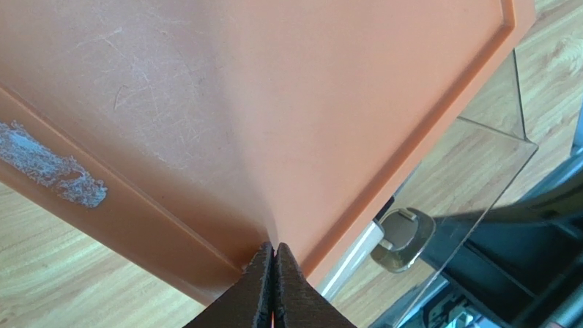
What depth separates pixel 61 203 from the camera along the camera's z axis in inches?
3.75

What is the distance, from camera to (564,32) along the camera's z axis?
542 millimetres

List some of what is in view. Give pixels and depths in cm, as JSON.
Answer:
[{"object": "orange box", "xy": [239, 56], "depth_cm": 11.6}]

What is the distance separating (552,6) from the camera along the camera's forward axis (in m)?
0.503

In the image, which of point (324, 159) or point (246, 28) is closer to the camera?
point (246, 28)

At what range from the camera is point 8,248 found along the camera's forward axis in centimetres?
23.9

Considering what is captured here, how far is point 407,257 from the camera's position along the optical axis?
0.280 m

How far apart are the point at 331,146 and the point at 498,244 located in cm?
16.1

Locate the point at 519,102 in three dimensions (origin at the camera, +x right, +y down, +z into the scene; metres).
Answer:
(0.252, -0.068, 0.539)

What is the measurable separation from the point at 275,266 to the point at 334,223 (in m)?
0.039

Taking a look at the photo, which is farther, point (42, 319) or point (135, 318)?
point (135, 318)

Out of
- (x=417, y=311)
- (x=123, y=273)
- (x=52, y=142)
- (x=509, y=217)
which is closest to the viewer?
(x=52, y=142)

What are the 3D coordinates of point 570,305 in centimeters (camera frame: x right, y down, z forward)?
(13.7, 7.0, 23.4)

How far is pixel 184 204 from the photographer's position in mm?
119

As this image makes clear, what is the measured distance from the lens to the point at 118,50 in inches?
3.80

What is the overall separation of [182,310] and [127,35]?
276mm

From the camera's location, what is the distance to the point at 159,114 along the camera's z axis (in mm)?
107

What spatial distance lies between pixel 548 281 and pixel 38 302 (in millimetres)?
283
